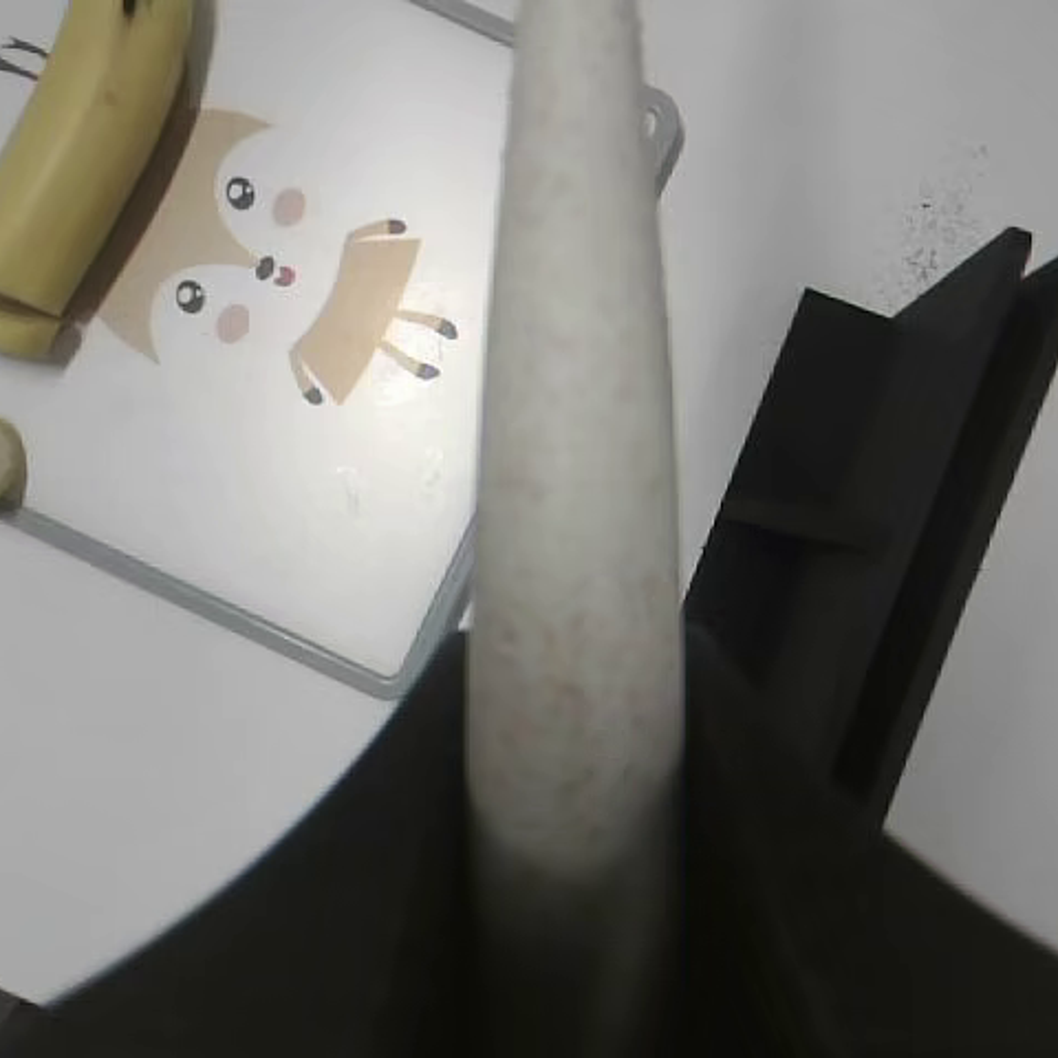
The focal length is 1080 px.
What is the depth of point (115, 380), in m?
0.371
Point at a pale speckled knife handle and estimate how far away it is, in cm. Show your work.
Position in the image: (576, 633)
Edge pixels: (479, 527), (675, 527)
Size in pixels = 675 - 479 = 196 px
True size ≈ 1.7 cm
Distance from the camera = focal length * true size / size in pixels = 1080 * 1.7 / 196 = 9.4 cm
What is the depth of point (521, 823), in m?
0.090
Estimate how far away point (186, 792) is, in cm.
37.2
